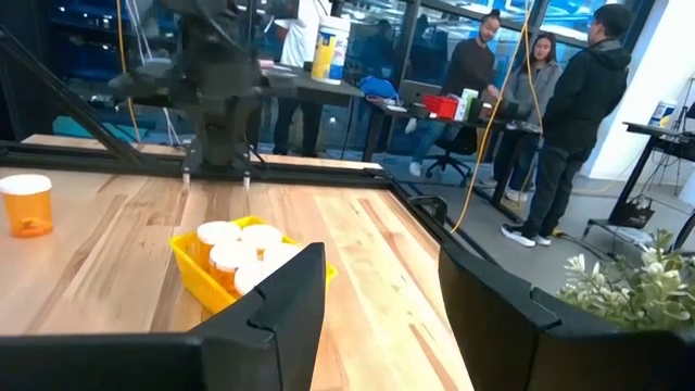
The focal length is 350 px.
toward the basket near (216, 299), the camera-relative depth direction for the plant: farther
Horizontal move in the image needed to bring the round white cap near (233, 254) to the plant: right.
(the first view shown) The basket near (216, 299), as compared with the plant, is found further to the left in the image.
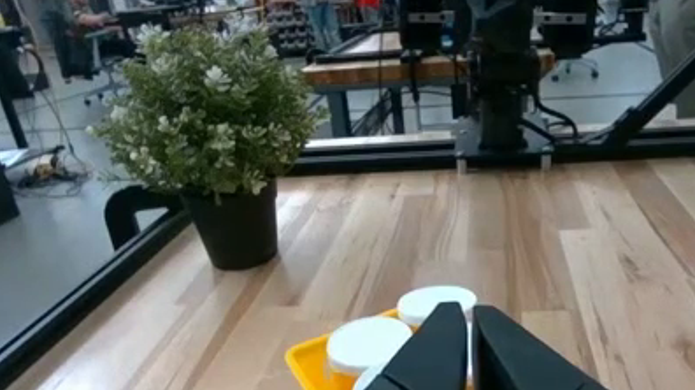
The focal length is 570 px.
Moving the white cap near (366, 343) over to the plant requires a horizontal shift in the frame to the left.
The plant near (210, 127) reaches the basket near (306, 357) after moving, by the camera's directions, 10.4 cm right, 15.1 cm down and 13.8 cm back.
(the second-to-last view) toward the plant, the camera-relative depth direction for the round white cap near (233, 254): closer
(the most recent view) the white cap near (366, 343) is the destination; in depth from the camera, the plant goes closer
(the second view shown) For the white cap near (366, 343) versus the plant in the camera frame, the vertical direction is down.
